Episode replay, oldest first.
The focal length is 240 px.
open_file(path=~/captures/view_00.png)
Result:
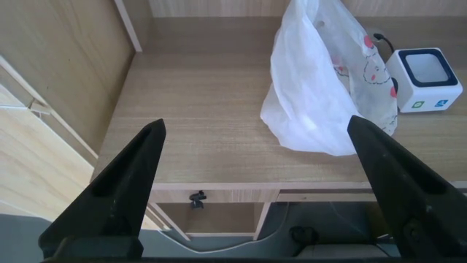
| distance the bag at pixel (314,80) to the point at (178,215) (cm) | 63.0 |
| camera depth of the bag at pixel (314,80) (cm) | 36.5 |
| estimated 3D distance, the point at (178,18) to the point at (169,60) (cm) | 17.3 |
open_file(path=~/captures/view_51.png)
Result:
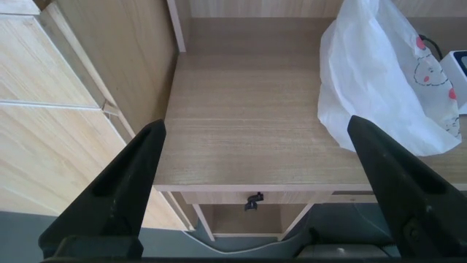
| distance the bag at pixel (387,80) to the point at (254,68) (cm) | 26.1 |
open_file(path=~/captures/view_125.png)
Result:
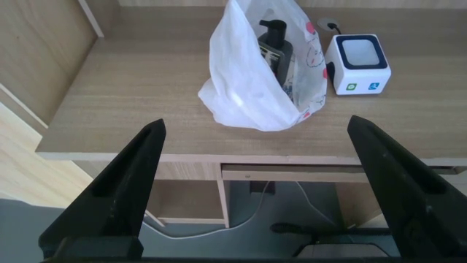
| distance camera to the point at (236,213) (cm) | 106.9 |
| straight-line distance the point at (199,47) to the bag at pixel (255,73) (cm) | 24.9 |
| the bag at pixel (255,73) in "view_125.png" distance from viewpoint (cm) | 38.4 |
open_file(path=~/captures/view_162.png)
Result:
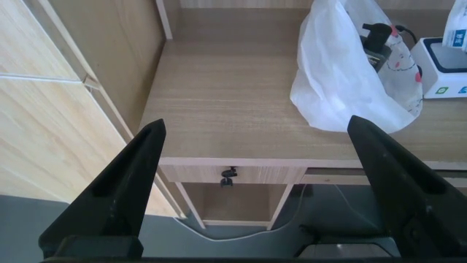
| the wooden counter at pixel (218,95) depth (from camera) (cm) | 48.7 |
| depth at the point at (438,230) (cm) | 7.3 |
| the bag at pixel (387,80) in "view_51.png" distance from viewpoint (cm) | 35.9 |
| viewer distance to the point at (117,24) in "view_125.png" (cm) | 62.7 |
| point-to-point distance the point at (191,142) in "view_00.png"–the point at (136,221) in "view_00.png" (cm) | 33.3 |
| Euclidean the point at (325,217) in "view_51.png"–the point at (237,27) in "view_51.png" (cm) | 86.1 |
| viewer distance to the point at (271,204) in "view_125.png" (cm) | 108.8 |
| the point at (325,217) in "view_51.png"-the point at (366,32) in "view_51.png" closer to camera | point at (366,32) in "view_51.png" |
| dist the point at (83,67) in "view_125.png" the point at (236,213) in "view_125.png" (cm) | 80.0 |
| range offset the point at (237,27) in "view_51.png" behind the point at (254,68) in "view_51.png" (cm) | 8.6 |
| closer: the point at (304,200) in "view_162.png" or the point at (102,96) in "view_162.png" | point at (102,96) in "view_162.png" |
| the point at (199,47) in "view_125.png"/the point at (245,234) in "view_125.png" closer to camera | point at (199,47) in "view_125.png" |
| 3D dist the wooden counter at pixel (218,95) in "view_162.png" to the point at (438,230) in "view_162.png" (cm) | 43.9 |
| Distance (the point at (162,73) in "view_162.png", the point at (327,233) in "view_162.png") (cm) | 92.2 |
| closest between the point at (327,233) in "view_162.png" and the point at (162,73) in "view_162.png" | point at (162,73) in "view_162.png" |
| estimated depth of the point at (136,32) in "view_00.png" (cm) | 52.7 |
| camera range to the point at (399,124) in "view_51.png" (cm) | 36.0 |
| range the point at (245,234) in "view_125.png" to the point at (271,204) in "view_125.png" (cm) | 17.7 |
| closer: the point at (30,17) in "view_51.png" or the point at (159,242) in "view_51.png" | point at (30,17) in "view_51.png" |
